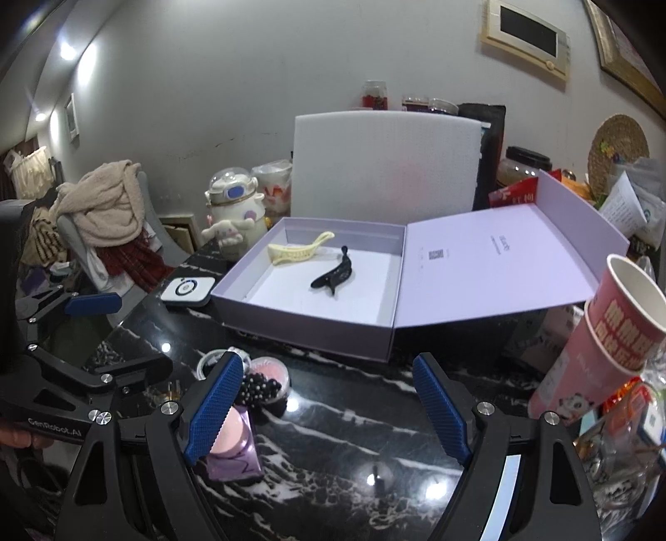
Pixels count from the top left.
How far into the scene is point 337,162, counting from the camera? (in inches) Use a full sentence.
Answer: Along the camera's viewing axis, point 337,162 is 16.7 inches out.
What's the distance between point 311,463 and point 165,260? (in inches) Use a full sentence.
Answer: The actual distance between point 311,463 and point 165,260 is close to 39.3 inches.
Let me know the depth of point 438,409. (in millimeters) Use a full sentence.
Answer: From where the picture was taken, point 438,409 is about 82 millimeters away.
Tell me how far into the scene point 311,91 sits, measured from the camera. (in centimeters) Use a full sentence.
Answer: From the lens, point 311,91 is about 52.5 centimeters away.
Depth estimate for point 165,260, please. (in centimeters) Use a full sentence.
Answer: In this image, the depth of point 165,260 is roughly 89.7 centimeters.
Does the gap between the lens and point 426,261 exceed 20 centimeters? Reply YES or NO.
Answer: YES
